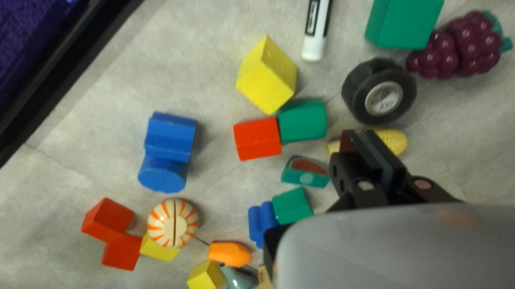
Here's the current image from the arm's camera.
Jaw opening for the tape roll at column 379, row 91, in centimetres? roughly 3.3 cm
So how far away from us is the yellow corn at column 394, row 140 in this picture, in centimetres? That's 27.7 cm.
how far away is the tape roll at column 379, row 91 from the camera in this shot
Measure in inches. I'd say 9.4 in.
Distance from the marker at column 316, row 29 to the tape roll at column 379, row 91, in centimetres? approx 7.3 cm
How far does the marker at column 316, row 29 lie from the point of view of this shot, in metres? 0.223 m or so.
